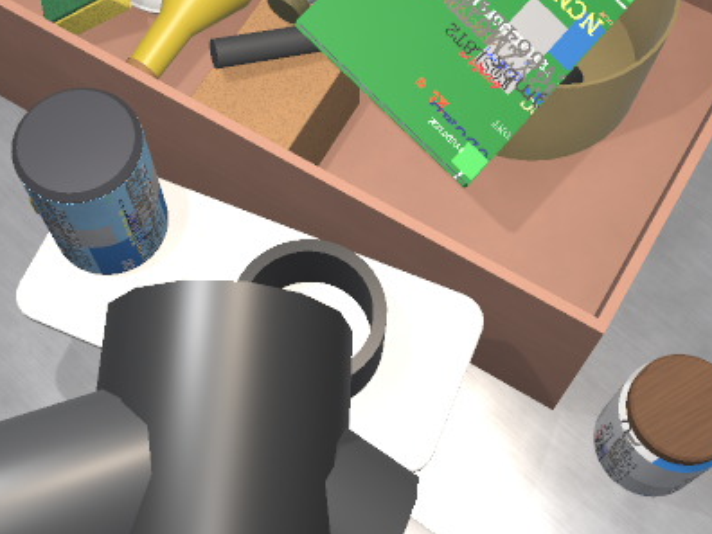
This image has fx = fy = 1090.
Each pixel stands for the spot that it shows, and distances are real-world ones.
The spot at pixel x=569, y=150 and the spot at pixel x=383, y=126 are 15 centimetres apart.
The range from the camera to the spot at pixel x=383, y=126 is 92 centimetres.
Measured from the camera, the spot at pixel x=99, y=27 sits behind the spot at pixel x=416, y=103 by 19 centimetres.
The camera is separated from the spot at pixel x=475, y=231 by 88 centimetres.
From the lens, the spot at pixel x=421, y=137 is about 76 centimetres away.
